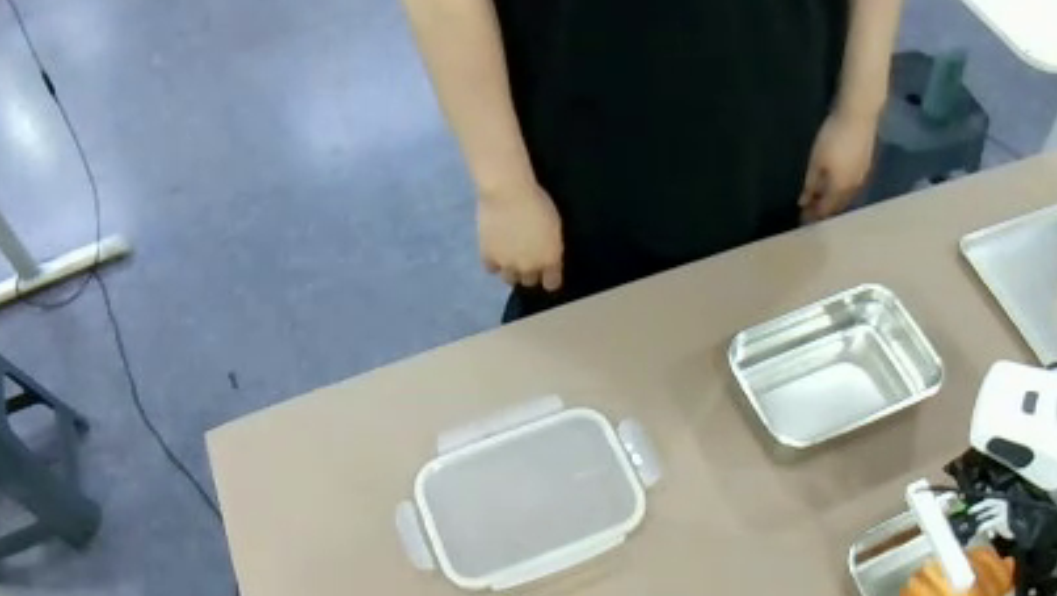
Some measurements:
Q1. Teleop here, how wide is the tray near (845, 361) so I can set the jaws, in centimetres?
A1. 12.4 centimetres.

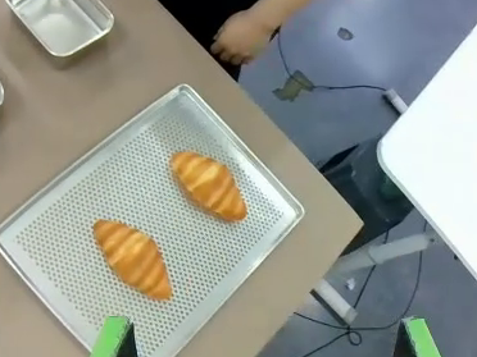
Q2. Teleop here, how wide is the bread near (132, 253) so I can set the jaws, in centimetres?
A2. 6.9 centimetres.

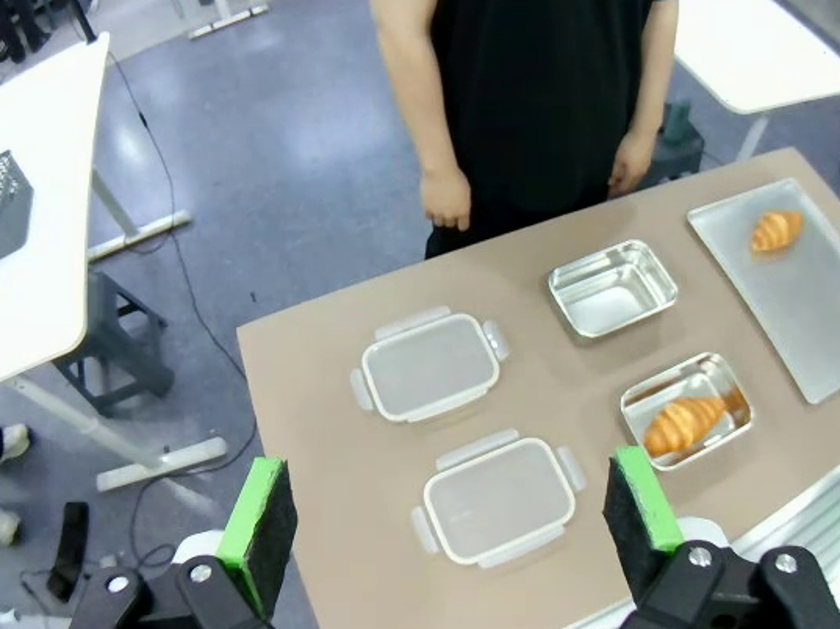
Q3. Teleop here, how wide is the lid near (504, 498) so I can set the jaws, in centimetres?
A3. 19.0 centimetres.

